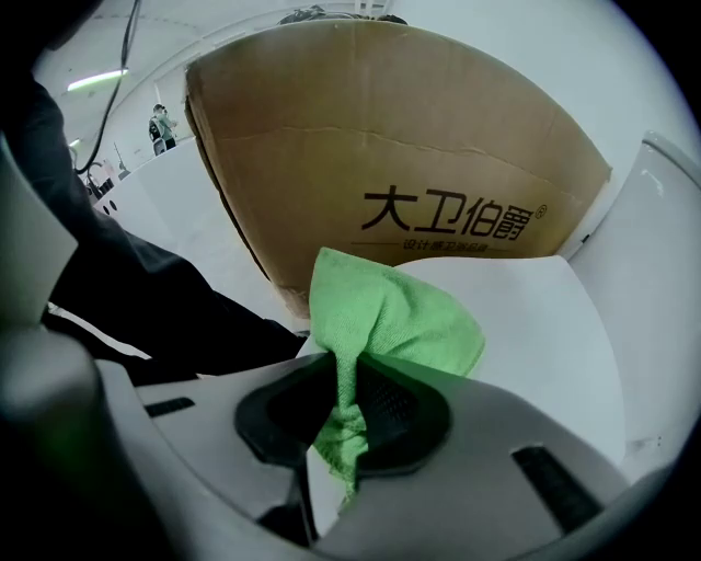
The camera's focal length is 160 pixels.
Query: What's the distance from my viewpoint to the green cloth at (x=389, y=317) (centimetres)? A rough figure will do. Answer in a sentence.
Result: The green cloth at (x=389, y=317) has a depth from the camera of 11 centimeters.
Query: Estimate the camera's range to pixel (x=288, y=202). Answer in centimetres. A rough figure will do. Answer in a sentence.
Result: Relative to the camera, pixel (x=288, y=202) sits at a depth of 22 centimeters.
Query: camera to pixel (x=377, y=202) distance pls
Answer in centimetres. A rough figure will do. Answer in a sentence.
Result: The camera is separated from pixel (x=377, y=202) by 22 centimeters.
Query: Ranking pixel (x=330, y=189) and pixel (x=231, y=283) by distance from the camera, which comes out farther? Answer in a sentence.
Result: Of the two, pixel (x=330, y=189) and pixel (x=231, y=283), the farther is pixel (x=231, y=283).
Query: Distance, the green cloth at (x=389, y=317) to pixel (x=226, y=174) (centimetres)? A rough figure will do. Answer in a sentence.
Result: The Euclidean distance from the green cloth at (x=389, y=317) to pixel (x=226, y=174) measures 27 centimeters.
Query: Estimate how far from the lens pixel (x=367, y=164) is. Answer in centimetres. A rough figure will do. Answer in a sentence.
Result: Pixel (x=367, y=164) lies at roughly 18 centimeters from the camera.
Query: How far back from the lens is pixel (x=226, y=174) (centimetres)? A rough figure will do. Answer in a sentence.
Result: The camera's distance to pixel (x=226, y=174) comes out to 17 centimeters.
